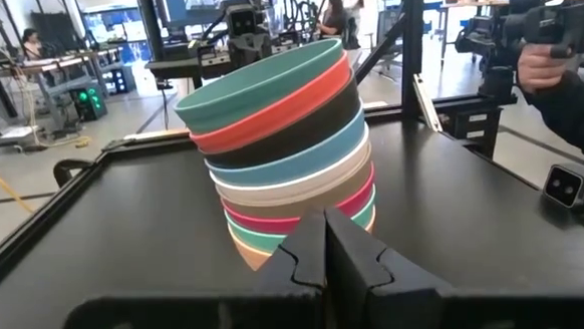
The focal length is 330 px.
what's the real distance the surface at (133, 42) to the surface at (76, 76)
38.9 inches
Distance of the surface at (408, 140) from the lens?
25.1 inches
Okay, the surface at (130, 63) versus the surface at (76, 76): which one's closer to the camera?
the surface at (76, 76)
